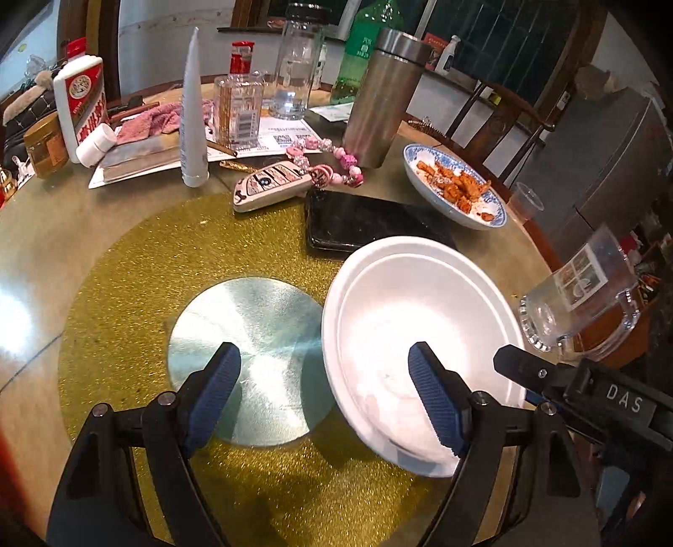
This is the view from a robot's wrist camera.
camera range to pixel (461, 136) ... 107.7 centimeters
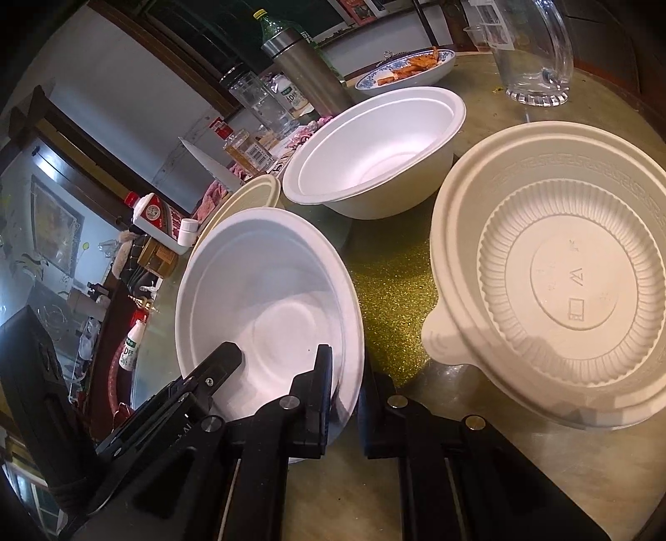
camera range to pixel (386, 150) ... 22.0 centimeters
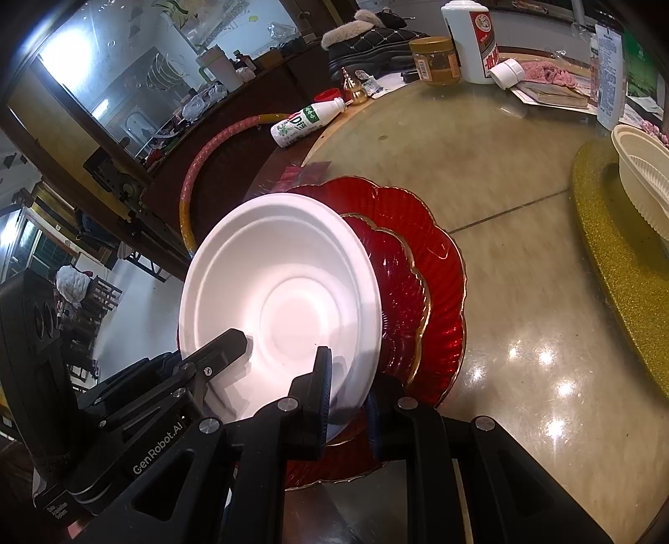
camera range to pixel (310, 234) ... 12.8 centimeters
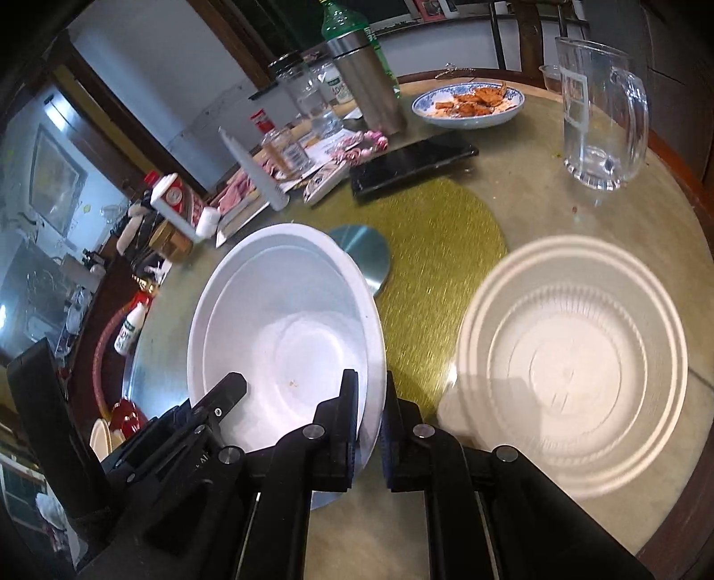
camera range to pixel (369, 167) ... 32.6 centimeters
